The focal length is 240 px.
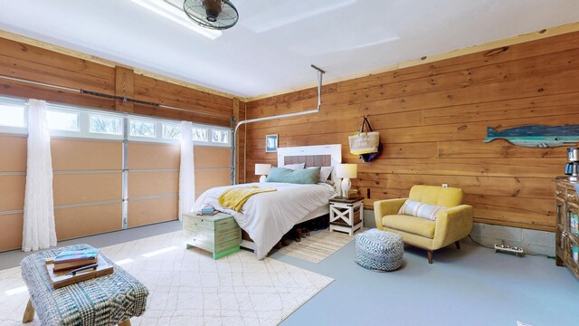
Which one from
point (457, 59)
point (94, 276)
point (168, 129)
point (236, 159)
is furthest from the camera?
point (236, 159)

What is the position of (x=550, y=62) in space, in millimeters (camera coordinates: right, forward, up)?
(3183, 2988, 1219)

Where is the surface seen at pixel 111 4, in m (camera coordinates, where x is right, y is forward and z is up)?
(-1.82, 2.51, 1.62)

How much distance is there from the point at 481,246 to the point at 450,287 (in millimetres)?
1516

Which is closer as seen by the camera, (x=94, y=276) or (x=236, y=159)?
(x=94, y=276)

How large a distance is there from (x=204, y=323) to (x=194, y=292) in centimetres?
49

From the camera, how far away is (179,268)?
2684mm

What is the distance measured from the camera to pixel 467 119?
136 inches

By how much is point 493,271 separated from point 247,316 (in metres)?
2.59

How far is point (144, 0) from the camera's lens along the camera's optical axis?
2461 mm

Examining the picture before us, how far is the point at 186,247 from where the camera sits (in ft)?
10.8

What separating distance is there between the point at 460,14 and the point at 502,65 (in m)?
1.16

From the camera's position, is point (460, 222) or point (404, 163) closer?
point (460, 222)

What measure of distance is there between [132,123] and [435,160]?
5023 mm

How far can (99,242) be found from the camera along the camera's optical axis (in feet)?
11.5

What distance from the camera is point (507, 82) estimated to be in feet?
10.5

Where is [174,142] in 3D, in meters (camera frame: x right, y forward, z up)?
(-2.27, 4.81, 0.40)

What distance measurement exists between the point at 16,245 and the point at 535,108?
6.89 metres

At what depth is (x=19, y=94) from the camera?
3.22m

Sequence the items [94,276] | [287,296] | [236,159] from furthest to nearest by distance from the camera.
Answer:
[236,159], [287,296], [94,276]

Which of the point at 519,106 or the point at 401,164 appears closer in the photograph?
the point at 519,106

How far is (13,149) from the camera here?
3195 millimetres

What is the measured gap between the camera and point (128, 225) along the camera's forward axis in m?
4.20
